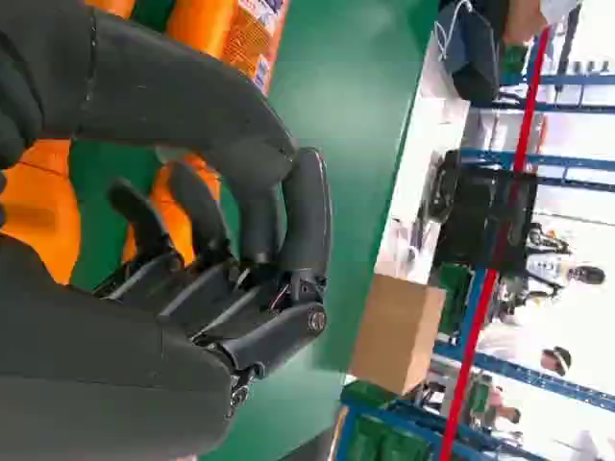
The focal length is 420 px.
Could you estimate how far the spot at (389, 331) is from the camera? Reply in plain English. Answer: Close to 816 millimetres.
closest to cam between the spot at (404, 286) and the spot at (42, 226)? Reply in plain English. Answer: It looks like the spot at (42, 226) is nearer.
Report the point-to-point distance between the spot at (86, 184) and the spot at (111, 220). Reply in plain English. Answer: Straight line: 33 millimetres.
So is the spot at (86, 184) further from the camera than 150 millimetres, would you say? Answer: Yep.
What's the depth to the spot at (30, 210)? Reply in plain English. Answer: 211 millimetres.
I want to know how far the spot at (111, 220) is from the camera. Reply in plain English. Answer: 298 millimetres, roughly.
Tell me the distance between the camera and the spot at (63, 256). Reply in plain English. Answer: 229 millimetres, roughly.
